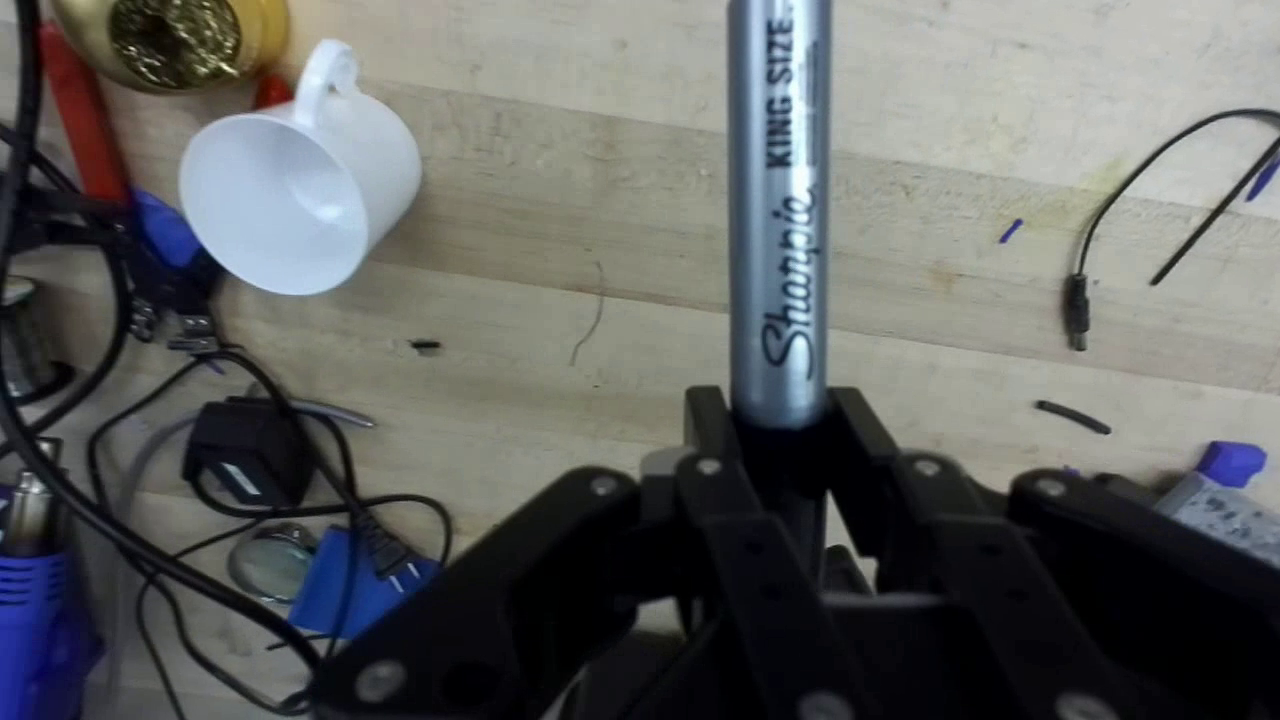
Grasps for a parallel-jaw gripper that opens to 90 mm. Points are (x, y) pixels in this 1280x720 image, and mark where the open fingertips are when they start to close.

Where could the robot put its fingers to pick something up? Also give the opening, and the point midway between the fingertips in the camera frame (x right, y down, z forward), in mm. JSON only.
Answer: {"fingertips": [[252, 86], [363, 276]], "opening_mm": 87, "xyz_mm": [-144, -76, 317]}

